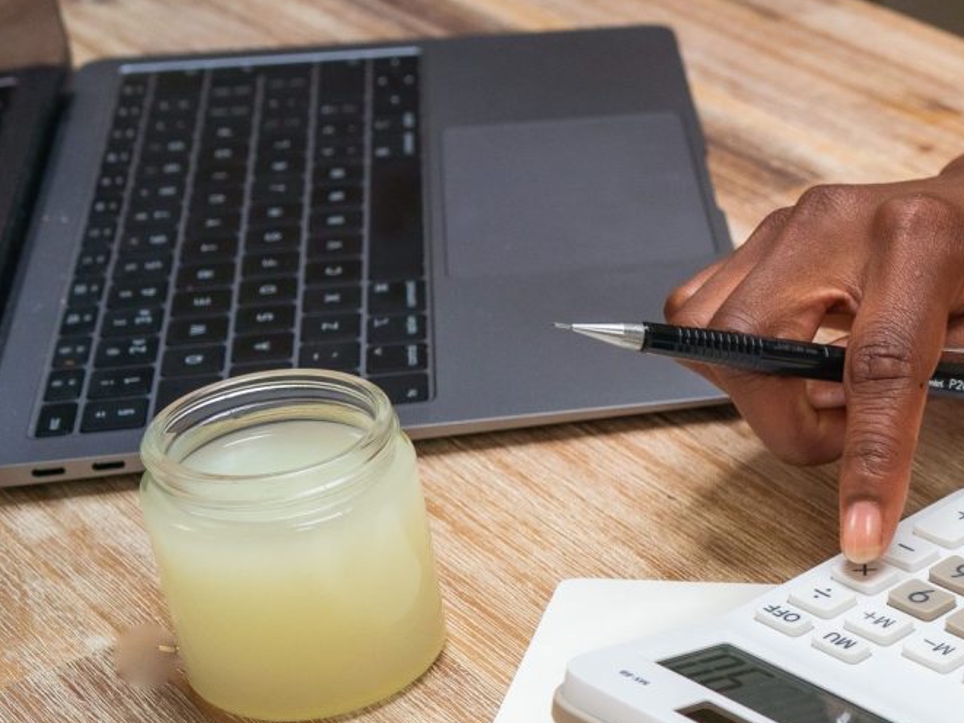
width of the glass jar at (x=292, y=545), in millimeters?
59 millimeters
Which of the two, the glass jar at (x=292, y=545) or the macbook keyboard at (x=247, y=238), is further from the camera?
the macbook keyboard
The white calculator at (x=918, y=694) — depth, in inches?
22 inches
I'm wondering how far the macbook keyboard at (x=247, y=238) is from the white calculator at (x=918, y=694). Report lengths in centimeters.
30 centimeters
